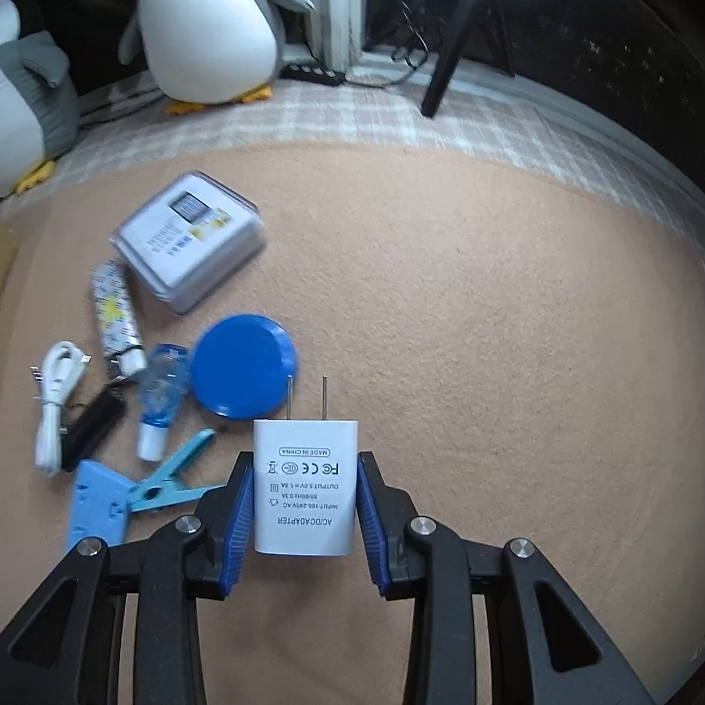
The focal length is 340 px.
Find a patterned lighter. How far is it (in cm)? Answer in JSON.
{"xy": [116, 316], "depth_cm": 16.5}
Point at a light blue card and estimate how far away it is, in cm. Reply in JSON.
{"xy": [96, 503], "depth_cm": 14.0}
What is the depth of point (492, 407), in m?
0.149
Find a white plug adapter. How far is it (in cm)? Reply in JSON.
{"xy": [304, 484], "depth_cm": 10.8}
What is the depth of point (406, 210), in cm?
18.3
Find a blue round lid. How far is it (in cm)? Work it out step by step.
Location: (243, 365)
Endpoints: (189, 367), (297, 367)
Apparent size = 297 − 189 = 108 px
Actual size ≈ 5.0 cm
Depth = focal length × actual size / apparent size = 340 × 5.0 / 108 = 15.7 cm
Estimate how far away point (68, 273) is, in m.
0.191
